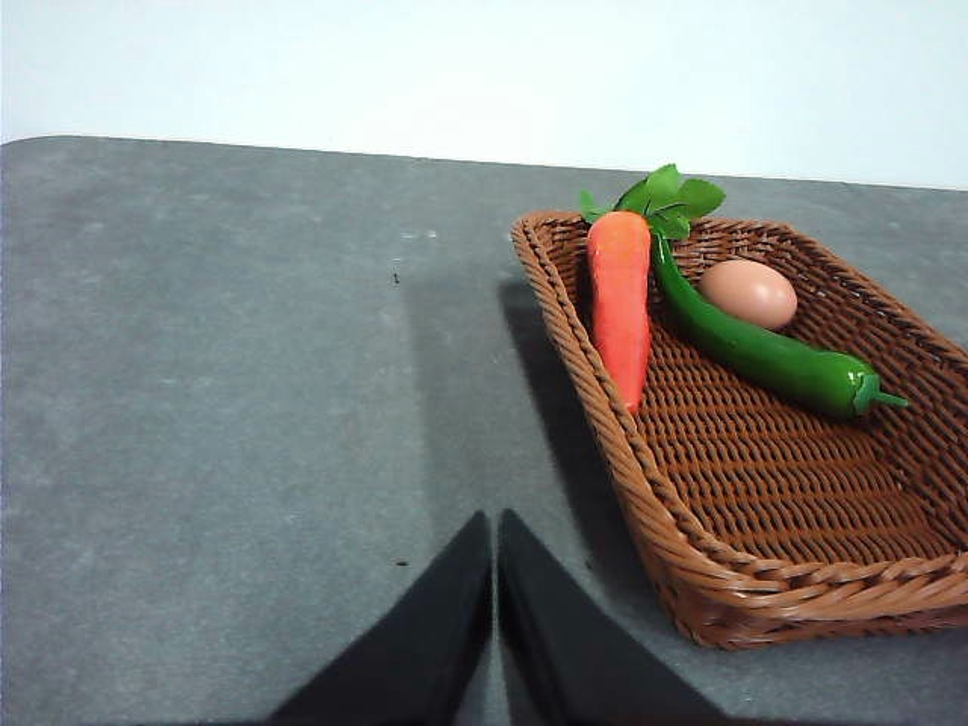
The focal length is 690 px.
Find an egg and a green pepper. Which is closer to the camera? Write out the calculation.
Egg: pixel (747, 292), depth ≈ 41.7 cm
Green pepper: pixel (757, 351), depth ≈ 37.4 cm
Depths: 37.4 < 41.7
Closer to the camera: green pepper
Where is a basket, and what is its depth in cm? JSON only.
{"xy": [787, 483], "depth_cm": 31.8}
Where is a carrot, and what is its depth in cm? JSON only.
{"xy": [622, 303], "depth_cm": 35.7}
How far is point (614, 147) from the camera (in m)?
0.756
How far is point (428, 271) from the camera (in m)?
0.498
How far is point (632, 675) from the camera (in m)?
0.072
